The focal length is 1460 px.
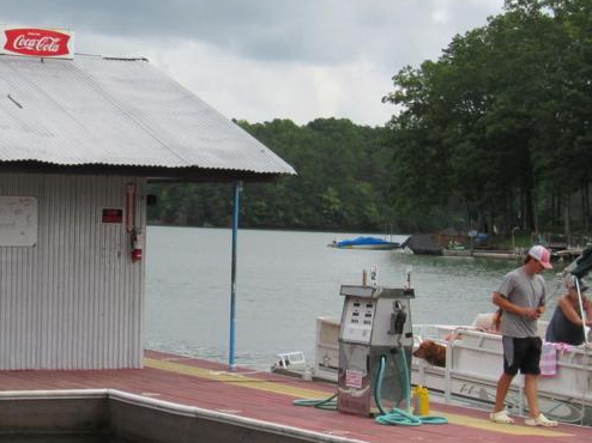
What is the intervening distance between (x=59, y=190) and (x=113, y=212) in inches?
26.9

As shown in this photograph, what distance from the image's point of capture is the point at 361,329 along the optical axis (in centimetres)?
1382

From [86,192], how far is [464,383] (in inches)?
186

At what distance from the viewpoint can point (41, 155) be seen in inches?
604

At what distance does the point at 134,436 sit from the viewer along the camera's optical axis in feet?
47.4

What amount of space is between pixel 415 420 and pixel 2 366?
5.09m

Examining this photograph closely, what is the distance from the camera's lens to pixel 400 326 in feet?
44.6

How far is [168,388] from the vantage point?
15420 millimetres

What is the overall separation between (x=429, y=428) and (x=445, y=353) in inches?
141

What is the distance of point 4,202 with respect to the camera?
15.9m

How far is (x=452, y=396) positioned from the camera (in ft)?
54.1

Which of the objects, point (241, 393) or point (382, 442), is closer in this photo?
point (382, 442)

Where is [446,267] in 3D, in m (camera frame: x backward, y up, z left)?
(-78.87, -2.46, -7.92)

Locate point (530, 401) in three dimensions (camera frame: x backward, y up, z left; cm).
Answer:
(-1408, -171, -220)

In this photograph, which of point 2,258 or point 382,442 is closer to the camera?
point 382,442

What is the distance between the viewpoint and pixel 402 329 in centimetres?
1365

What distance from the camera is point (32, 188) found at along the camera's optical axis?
52.9 feet

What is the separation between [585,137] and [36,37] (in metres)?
63.5

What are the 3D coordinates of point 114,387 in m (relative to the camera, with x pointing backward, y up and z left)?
(-15.02, -1.73, 1.88)

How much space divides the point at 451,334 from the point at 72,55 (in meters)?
6.57
